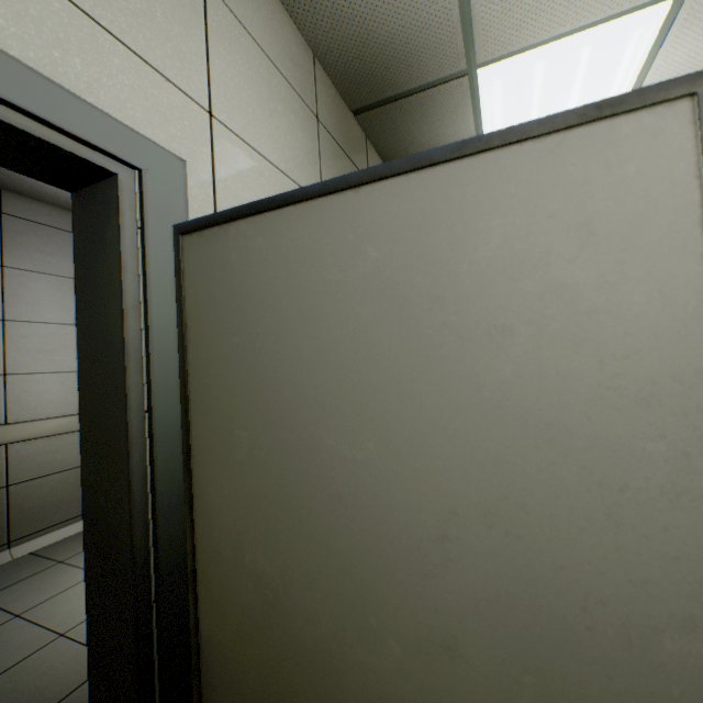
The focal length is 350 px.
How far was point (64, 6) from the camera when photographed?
0.81m

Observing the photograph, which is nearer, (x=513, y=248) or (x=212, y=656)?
(x=513, y=248)

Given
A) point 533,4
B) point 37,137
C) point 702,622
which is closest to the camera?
point 702,622

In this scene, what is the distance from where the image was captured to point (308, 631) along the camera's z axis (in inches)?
33.1

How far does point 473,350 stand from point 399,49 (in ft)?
7.01

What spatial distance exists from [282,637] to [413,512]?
49 centimetres

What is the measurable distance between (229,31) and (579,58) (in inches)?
81.6

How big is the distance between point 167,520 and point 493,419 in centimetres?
87

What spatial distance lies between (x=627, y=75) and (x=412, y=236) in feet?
8.95

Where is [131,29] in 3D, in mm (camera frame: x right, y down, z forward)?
(-601, -880, 959)

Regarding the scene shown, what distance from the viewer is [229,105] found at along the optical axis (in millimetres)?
1302

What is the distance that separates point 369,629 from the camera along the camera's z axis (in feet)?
2.55

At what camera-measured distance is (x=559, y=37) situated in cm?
198

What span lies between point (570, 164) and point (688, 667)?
0.86 metres

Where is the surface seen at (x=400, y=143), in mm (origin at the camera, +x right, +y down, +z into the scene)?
(395, -1683, 2842)

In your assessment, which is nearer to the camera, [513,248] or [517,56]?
[513,248]

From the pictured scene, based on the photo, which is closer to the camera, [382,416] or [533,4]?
[382,416]

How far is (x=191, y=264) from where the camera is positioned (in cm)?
100

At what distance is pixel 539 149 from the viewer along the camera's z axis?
0.65m

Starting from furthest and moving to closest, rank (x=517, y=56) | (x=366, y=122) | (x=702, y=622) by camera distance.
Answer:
(x=366, y=122)
(x=517, y=56)
(x=702, y=622)

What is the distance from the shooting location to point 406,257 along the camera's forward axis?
2.46 feet

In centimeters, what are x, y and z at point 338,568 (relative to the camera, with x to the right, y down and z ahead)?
(-3, 50, 81)

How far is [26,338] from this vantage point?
10.8 feet
